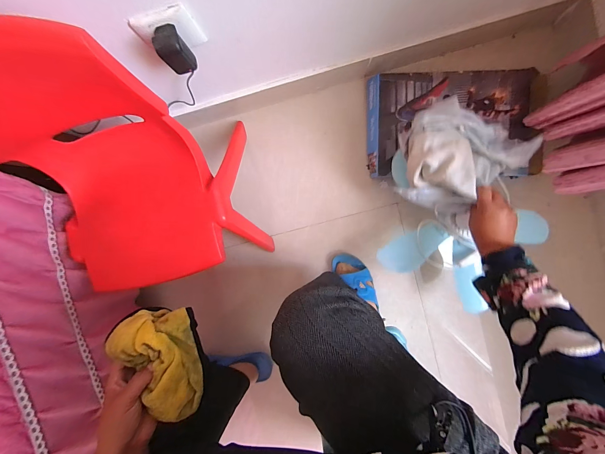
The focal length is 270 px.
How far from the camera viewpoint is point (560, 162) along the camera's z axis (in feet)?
1.809

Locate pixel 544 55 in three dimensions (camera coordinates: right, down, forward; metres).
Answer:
(0.633, -0.449, 0.706)

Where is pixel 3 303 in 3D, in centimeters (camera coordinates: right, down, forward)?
(-44.7, 11.4, 40.3)

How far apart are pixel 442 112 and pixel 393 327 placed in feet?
1.813

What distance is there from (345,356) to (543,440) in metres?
0.163

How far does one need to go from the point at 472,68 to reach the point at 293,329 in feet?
2.829

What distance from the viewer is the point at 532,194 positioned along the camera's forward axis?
27.89 inches

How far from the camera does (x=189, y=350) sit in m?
0.370

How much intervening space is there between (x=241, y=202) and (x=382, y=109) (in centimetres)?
45.5

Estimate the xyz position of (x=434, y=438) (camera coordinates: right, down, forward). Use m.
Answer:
(0.137, 0.220, 0.280)

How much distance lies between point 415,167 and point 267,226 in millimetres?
418

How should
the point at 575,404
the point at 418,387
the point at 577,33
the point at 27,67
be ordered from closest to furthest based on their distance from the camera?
1. the point at 575,404
2. the point at 418,387
3. the point at 27,67
4. the point at 577,33

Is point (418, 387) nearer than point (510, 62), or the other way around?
point (418, 387)

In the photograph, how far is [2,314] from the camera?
0.398 meters

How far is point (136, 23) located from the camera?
0.387m

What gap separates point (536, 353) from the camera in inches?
13.35

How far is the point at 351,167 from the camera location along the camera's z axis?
74.3 cm

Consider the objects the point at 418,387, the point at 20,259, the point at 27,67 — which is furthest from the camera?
the point at 20,259

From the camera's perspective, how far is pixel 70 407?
0.456m

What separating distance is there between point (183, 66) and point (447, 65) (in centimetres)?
68.8

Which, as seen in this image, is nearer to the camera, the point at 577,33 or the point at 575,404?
the point at 575,404

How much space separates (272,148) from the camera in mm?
750
